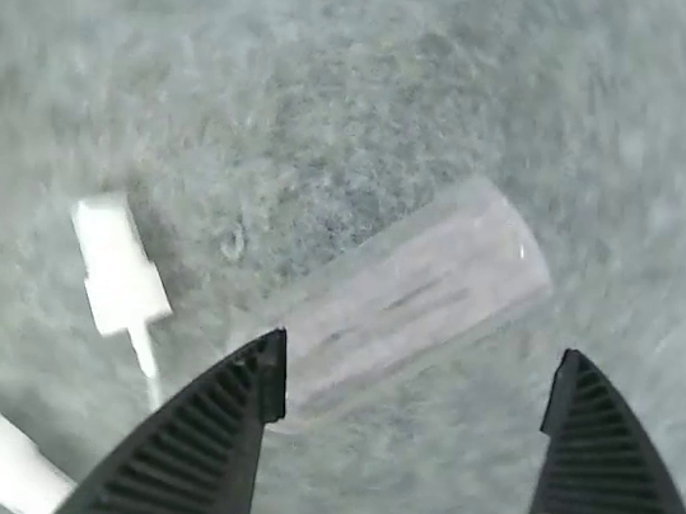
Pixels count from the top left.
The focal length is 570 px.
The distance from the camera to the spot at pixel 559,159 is 19.3 centimeters.
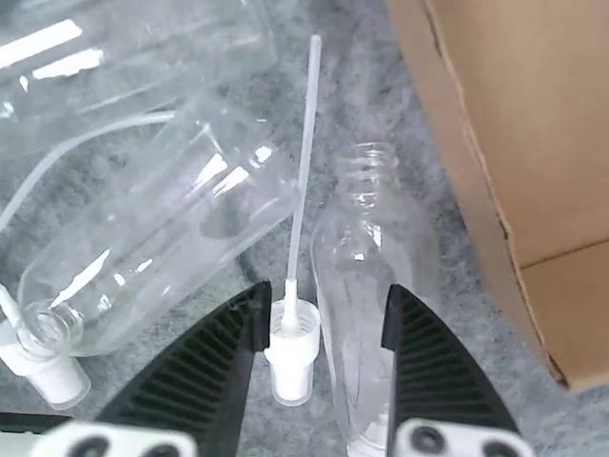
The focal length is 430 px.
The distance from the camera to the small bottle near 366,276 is 16.6 centimeters.
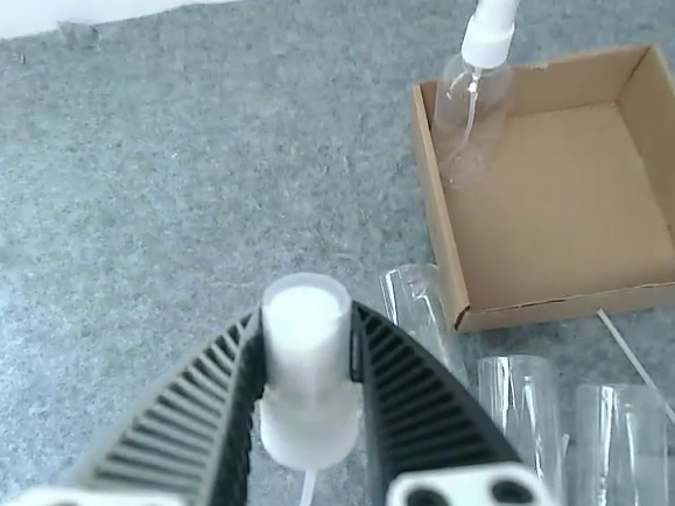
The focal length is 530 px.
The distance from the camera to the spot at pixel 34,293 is 37.0 centimeters.
